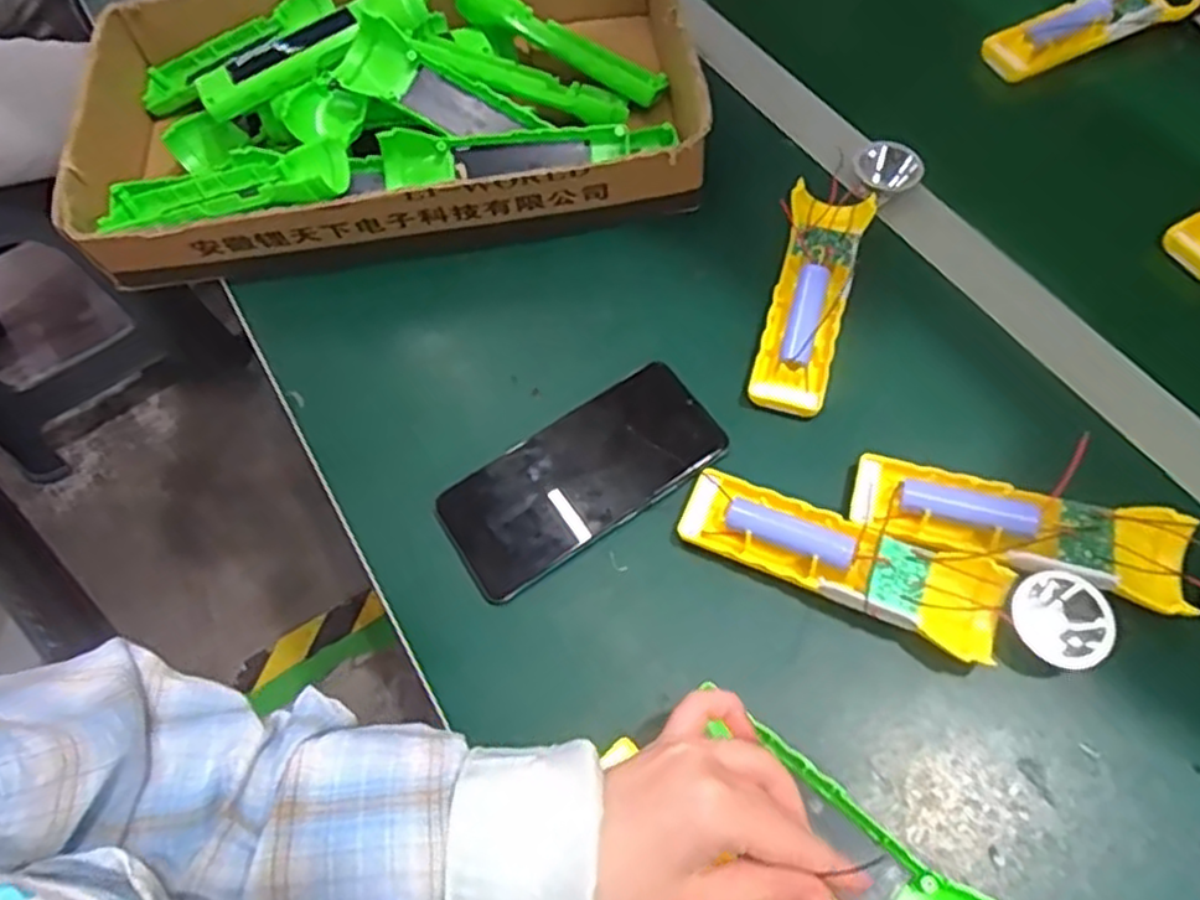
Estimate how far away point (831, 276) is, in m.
0.504
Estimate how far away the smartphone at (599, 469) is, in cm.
47.3
